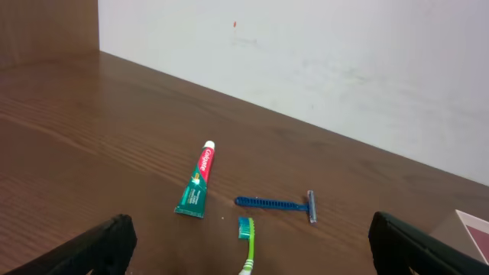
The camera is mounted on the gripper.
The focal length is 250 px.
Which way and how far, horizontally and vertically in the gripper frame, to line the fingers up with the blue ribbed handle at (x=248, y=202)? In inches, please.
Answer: You'd move 0.1 in right and 6.0 in down.
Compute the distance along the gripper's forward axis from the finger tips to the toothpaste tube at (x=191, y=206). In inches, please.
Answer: Around 6.3 in forward.
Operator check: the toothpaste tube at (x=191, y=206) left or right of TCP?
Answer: Should be left.
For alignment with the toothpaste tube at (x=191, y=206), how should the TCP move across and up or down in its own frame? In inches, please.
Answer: Move 2.6 in left and 5.2 in down.
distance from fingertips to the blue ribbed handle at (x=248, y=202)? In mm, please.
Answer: 244 mm, roughly.
